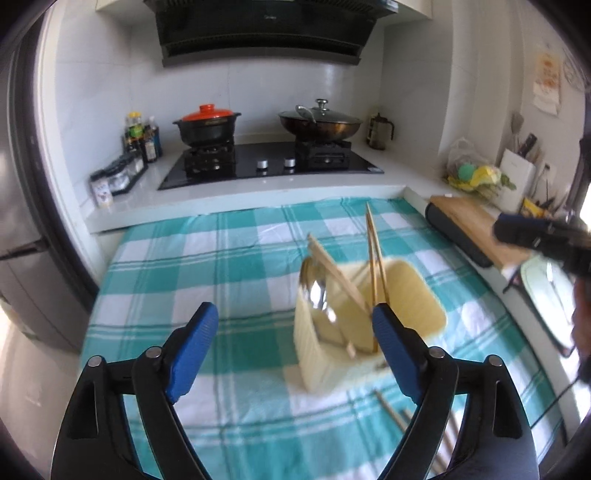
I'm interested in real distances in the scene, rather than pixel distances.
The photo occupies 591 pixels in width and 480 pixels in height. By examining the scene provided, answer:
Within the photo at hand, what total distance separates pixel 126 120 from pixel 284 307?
3.342 ft

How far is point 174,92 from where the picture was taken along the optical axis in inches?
30.07

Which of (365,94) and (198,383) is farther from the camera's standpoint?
(365,94)

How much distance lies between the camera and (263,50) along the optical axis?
0.689 meters

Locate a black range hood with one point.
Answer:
[265,33]

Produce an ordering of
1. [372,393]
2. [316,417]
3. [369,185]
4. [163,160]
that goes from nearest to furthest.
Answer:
[316,417], [372,393], [369,185], [163,160]

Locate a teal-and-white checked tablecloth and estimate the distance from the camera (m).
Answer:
[229, 258], 0.458 m

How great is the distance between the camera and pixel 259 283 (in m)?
0.410

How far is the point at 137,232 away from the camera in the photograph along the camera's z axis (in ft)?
1.677

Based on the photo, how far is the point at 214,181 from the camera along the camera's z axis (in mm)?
628

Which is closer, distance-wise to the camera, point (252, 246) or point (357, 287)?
point (357, 287)

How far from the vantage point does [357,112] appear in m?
1.032

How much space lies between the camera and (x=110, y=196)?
528 millimetres

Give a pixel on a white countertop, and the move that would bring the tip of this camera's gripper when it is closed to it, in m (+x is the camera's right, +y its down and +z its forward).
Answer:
(258, 192), offset (-0.092, -0.170, 0.452)

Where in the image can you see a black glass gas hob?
[272, 165]

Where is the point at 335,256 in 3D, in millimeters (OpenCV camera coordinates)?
(88, 26, 474)

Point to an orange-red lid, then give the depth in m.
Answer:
(207, 113), 0.642 m

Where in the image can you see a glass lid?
(335,116)

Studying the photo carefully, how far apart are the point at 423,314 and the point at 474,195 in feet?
2.423

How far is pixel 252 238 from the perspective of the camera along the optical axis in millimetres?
512

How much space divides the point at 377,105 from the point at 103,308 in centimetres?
140.3

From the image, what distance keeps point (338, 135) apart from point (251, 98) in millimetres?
488

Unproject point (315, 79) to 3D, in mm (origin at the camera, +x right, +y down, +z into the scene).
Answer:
(106, -795, 891)
